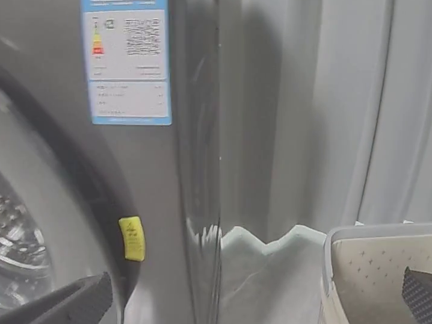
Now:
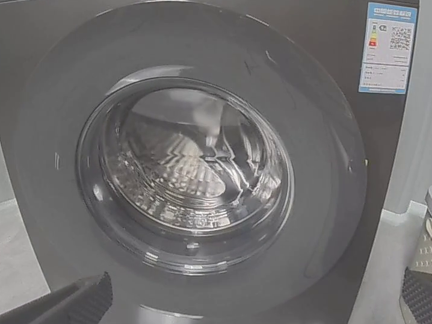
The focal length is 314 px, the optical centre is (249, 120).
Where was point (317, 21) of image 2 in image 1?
[21, 28]
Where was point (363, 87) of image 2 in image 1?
[99, 117]
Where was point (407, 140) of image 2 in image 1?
[345, 156]
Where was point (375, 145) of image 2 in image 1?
[144, 199]
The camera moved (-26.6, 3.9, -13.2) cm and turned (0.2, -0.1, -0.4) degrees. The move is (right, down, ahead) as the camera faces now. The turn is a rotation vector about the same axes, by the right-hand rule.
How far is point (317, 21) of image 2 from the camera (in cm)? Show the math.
Match in image 1: (21, 28)
Lens distortion: too large to triangulate
Depth by eye ≈ 35.0 cm
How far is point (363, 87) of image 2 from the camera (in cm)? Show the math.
Match in image 1: (99, 117)
Lens distortion: too large to triangulate
Depth by eye ≈ 37.8 cm
